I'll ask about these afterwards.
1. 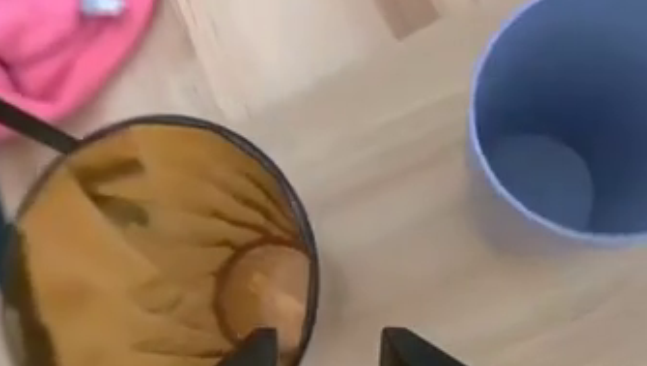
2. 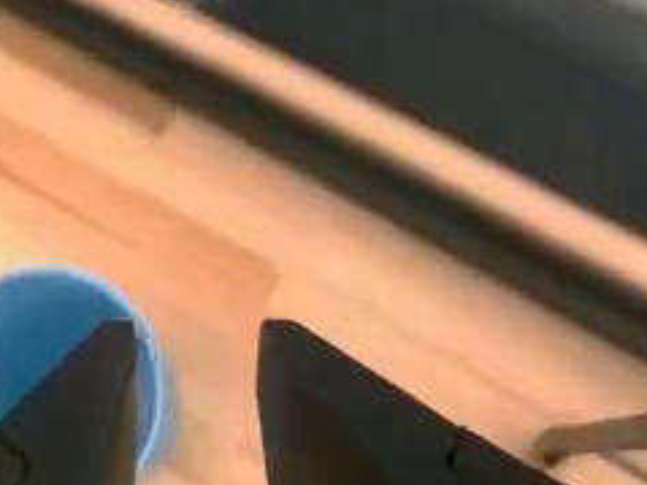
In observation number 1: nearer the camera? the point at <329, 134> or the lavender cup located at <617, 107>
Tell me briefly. The lavender cup located at <617, 107> is nearer.
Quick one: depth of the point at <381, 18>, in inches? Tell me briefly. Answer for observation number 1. The depth is 15.1 in.
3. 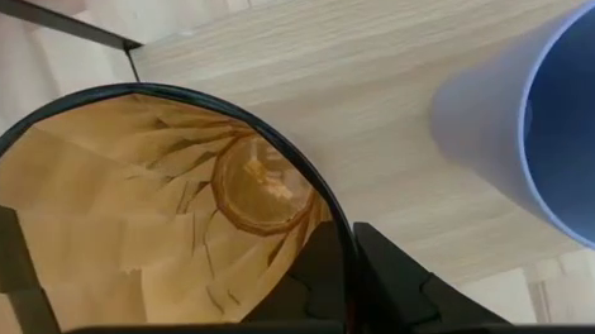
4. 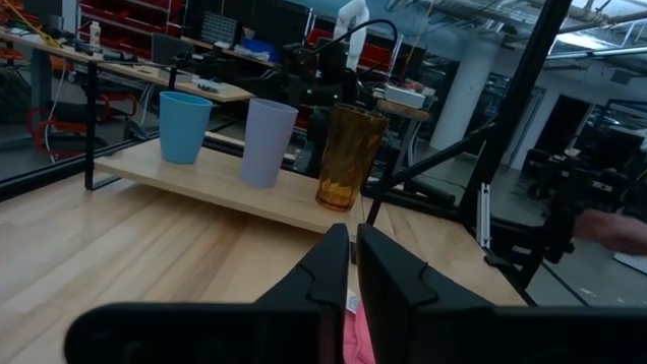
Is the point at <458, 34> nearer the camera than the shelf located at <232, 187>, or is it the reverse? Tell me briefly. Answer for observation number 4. It's the shelf located at <232, 187>.
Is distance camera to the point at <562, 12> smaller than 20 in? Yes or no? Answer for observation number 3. yes
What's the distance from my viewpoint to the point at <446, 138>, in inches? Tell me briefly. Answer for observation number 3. Close to 8.3 in.
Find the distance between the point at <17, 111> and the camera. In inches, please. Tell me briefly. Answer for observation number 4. Somewhere near 112.4 in.
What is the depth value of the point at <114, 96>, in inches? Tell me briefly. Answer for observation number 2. It's roughly 15.1 in from the lens.
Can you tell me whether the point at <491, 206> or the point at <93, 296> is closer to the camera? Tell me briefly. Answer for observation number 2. The point at <93, 296> is nearer the lens.
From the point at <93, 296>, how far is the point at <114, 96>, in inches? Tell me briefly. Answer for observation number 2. 5.5 in or so.
